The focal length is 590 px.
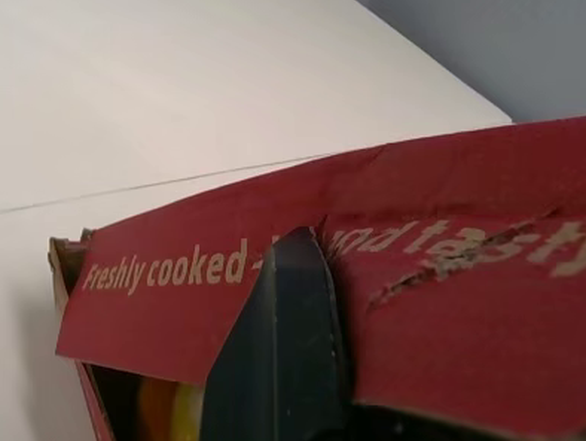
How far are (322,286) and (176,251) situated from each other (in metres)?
0.07

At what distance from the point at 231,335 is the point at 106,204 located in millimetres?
232

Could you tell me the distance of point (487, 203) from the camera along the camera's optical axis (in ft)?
0.24

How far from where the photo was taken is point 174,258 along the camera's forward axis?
0.14m

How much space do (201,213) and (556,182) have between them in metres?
0.09

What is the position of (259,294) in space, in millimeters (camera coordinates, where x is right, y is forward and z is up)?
(-4, 73, -9)

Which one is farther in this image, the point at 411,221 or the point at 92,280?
the point at 92,280

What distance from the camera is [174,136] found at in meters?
0.35

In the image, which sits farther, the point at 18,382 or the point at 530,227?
the point at 18,382

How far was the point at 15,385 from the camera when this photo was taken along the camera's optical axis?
197 mm

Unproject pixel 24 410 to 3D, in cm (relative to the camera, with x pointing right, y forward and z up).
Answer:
(-8.8, 19.2, -6.2)

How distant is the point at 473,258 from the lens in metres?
0.07

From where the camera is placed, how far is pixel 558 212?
66 millimetres

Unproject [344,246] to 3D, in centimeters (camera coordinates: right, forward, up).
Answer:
(0.7, 8.6, -0.4)

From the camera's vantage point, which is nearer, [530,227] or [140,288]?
[530,227]

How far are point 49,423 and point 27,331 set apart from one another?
3.8cm

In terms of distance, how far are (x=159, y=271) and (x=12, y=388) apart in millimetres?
93

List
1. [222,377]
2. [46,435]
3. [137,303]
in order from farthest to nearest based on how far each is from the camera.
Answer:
[46,435]
[137,303]
[222,377]

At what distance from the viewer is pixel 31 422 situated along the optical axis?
0.623 ft

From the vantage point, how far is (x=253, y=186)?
0.12 m

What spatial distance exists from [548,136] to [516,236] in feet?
0.04

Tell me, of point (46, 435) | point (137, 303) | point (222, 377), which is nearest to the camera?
point (222, 377)

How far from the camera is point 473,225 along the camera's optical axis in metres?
0.07
